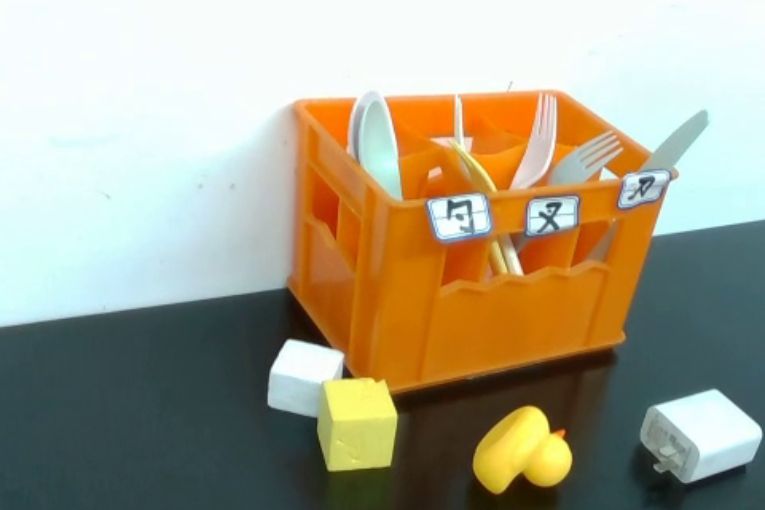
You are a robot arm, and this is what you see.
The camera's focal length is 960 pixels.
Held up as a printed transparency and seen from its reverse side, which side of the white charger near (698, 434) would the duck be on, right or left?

Right

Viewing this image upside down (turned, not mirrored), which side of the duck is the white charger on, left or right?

Left

